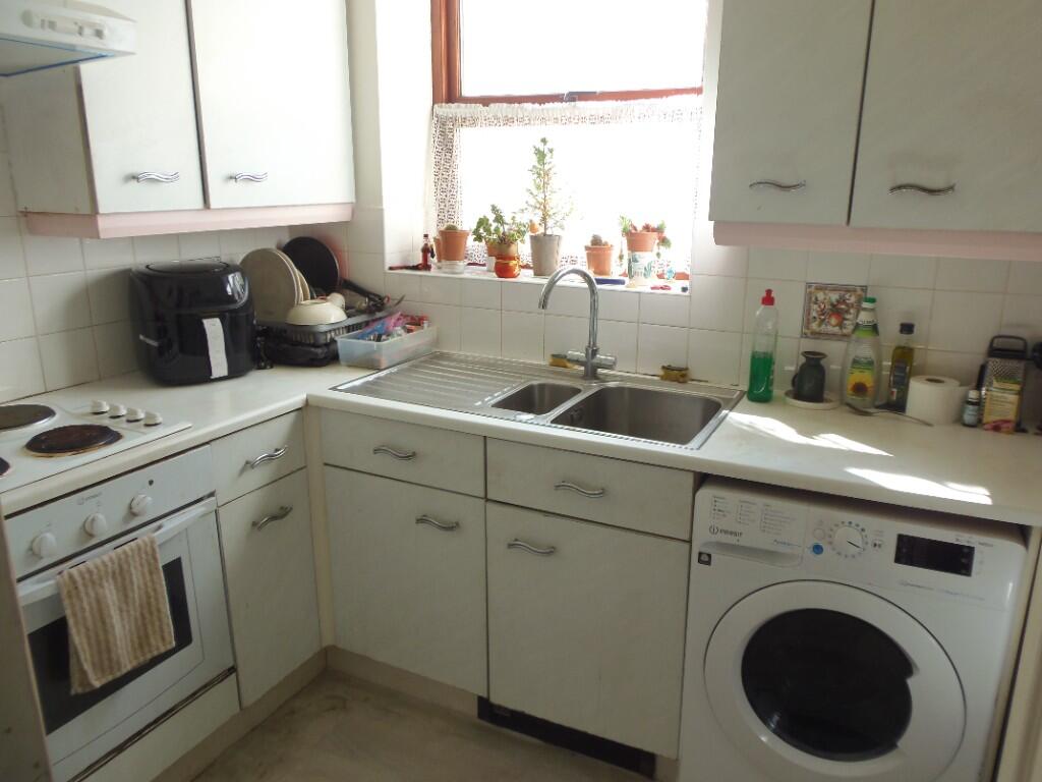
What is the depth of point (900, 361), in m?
1.80
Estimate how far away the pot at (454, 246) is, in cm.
243.6
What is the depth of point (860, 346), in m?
1.80
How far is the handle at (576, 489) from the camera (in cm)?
162.9
